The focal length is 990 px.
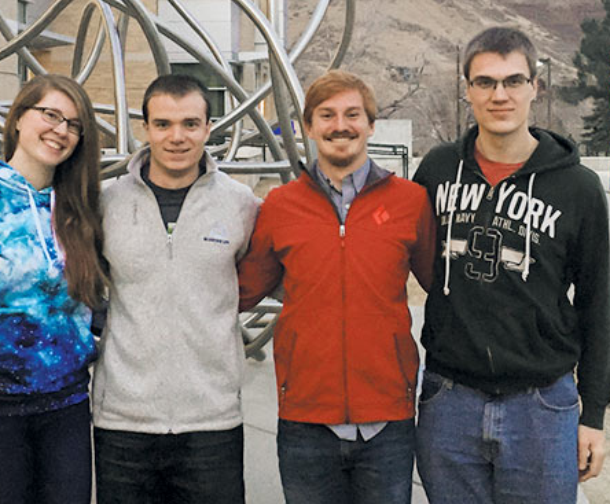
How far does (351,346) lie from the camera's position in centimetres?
242

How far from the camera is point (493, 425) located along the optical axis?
2417 mm

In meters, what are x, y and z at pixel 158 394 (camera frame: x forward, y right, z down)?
(2.37, -0.35, 0.34)

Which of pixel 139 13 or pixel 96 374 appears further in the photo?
pixel 139 13

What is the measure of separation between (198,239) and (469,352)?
692 millimetres

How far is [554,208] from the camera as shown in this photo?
7.77 ft

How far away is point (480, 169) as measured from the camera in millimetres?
2455

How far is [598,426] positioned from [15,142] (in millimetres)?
1567

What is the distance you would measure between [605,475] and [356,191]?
2.89m

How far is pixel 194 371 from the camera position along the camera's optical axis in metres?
2.39

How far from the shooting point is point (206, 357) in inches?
94.6

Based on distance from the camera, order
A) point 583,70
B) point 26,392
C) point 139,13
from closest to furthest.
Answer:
point 26,392 → point 139,13 → point 583,70

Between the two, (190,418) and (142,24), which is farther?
(142,24)

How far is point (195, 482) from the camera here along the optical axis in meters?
2.42

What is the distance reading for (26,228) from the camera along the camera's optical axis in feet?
7.65

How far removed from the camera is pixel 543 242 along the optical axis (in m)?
2.36

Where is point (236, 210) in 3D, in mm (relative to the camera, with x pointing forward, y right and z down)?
(2457, -169, -102)

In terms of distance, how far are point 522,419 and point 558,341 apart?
0.66 ft

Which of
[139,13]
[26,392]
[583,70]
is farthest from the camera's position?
[583,70]

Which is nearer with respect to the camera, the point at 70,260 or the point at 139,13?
the point at 70,260

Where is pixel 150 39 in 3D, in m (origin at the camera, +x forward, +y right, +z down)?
(3.26, -0.52, -0.71)

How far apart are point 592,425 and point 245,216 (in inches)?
37.9

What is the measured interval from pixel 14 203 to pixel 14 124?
0.66ft
